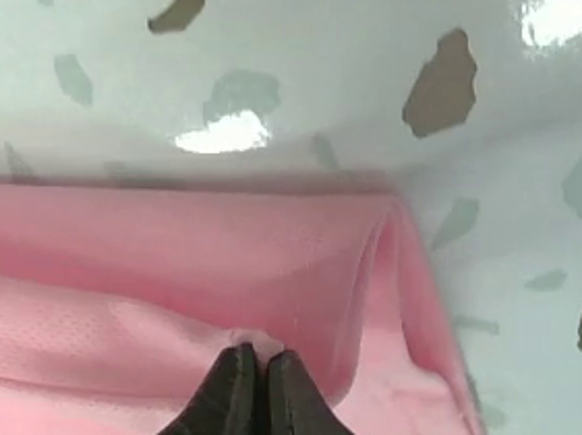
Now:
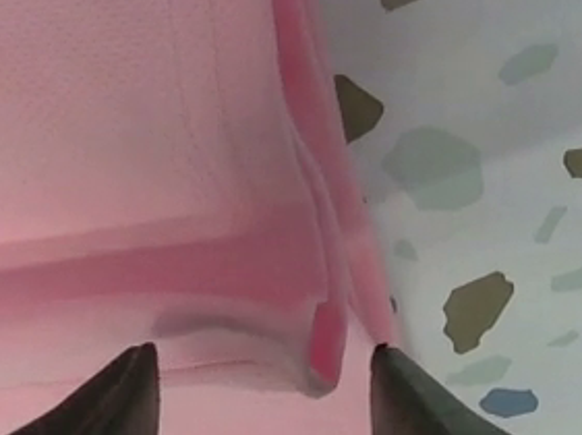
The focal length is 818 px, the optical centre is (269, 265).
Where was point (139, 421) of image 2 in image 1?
on the gripper
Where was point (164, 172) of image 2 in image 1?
out of view
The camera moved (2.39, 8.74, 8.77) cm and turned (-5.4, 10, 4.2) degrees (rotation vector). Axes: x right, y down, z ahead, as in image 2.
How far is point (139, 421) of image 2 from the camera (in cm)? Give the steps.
Same point in image 1: it moves with the camera, so can't triangulate
Depth ≈ 12.9 cm
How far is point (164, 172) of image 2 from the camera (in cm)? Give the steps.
Same point in image 1: out of view, so can't triangulate
Depth ≈ 15.3 cm
